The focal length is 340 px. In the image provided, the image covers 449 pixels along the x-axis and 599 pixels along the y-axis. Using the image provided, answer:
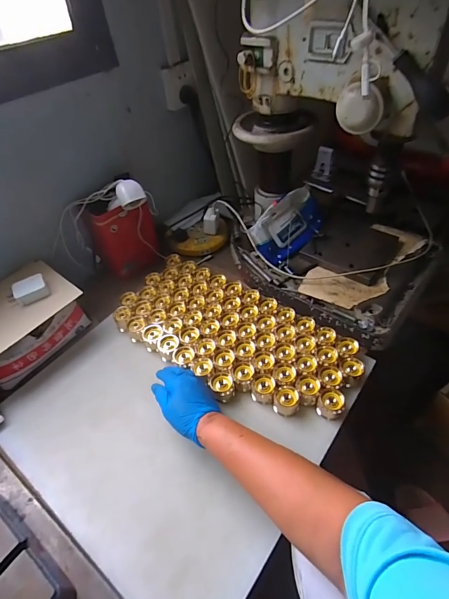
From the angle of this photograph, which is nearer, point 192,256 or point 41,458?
point 41,458

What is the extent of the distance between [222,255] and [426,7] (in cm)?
57.8

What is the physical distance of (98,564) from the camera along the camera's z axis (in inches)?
17.61

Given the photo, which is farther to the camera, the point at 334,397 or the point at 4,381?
the point at 4,381

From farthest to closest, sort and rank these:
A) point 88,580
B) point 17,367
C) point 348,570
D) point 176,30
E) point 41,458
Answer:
point 176,30
point 17,367
point 41,458
point 88,580
point 348,570

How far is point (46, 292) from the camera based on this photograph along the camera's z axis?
0.652m

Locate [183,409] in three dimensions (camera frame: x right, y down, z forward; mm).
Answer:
(-59, 160, 499)

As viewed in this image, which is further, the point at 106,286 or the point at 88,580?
the point at 106,286

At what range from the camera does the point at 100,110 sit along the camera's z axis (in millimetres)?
706

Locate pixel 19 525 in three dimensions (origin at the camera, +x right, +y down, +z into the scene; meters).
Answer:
(-0.282, 0.310, 0.471)

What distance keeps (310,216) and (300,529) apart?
0.631m

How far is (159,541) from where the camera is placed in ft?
1.504

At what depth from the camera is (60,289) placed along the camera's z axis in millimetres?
654

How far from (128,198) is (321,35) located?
418 millimetres

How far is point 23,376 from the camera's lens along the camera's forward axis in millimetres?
656

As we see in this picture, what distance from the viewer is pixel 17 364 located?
0.625 m

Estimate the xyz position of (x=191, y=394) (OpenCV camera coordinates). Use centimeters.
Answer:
(-4.9, 14.0, 50.7)

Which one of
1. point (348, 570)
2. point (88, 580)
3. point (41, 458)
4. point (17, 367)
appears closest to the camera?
point (348, 570)

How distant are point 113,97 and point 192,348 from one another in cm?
54.1

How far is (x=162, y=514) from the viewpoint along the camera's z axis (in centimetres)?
47.7

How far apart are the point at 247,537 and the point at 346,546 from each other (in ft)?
0.566

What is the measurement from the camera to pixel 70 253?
758mm

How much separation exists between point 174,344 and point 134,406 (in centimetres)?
12.9
